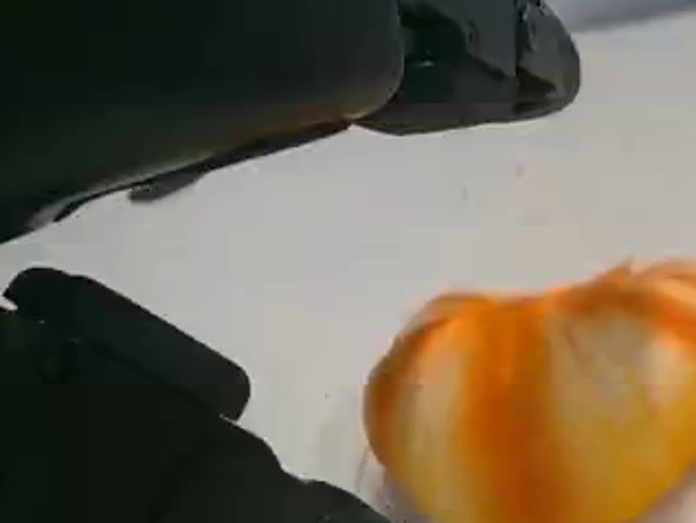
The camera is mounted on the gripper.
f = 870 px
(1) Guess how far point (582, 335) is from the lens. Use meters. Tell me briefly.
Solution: In camera coordinates, point (582, 335) has a depth of 0.214 m.
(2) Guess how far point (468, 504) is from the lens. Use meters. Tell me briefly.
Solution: In camera coordinates, point (468, 504) has a depth of 0.210 m.
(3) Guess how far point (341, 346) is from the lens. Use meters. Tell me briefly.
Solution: In camera coordinates, point (341, 346) has a depth of 0.336 m.
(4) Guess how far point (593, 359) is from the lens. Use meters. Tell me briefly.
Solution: In camera coordinates, point (593, 359) has a depth of 0.210 m.
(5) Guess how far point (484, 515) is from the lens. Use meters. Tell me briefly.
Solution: In camera coordinates, point (484, 515) has a depth of 0.208 m.
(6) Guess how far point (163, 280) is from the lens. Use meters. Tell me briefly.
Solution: In camera coordinates, point (163, 280) has a depth of 0.448 m.
